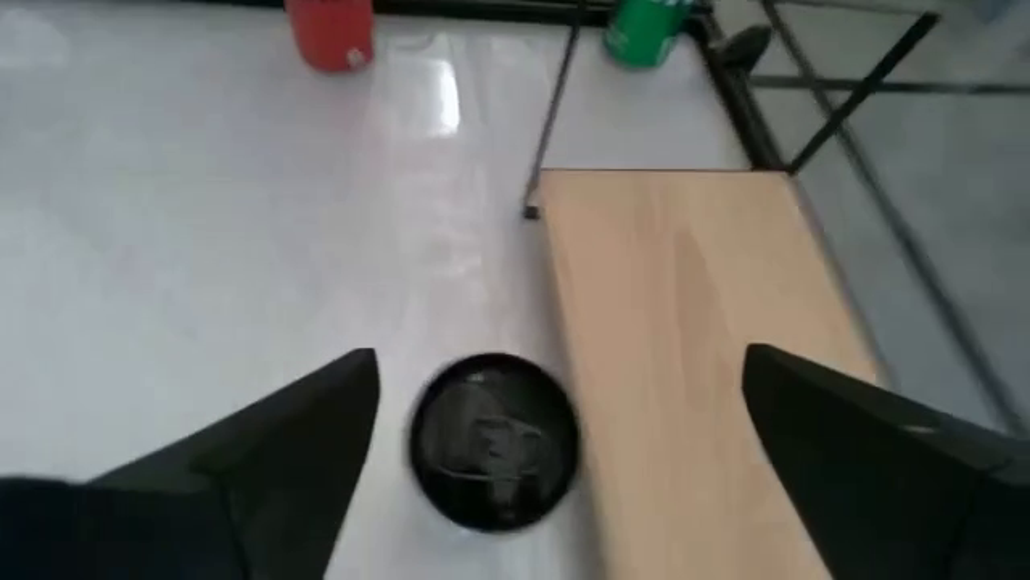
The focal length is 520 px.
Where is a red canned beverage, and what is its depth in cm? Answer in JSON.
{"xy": [330, 23], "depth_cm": 39.3}
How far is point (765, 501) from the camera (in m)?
0.272
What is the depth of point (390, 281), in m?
0.347
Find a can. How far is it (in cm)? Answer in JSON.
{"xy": [646, 23], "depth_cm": 45.5}
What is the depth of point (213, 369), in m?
0.302
